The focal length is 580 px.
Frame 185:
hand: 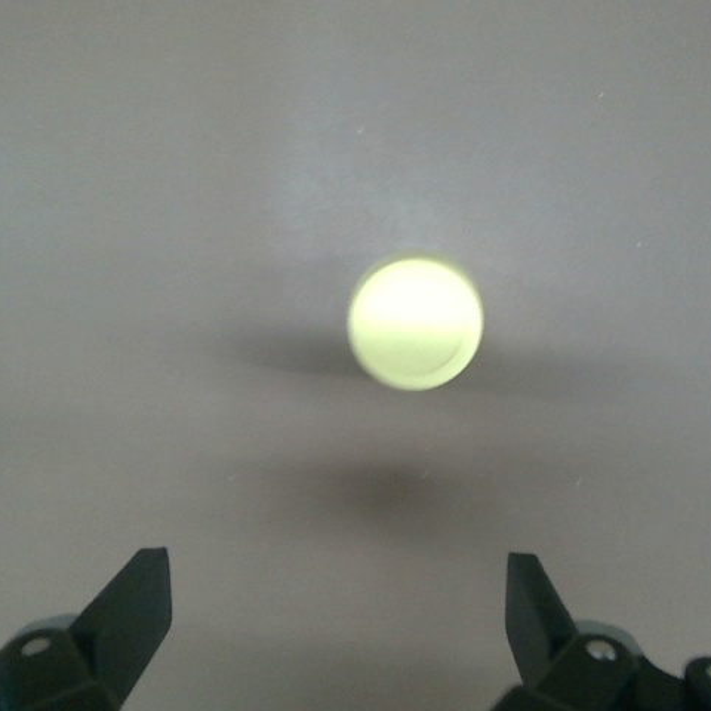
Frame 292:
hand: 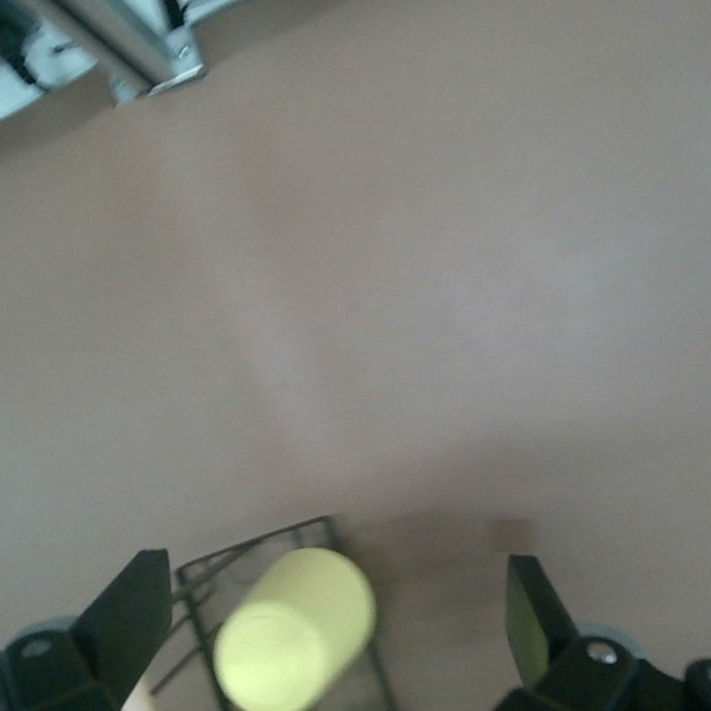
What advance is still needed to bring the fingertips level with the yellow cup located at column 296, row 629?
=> That'd be 10.8 centimeters.
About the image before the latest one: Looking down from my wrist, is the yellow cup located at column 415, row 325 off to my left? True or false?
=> False
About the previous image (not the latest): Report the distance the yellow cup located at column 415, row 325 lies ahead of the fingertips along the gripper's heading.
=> Roughly 8.6 centimeters ahead of the tips.
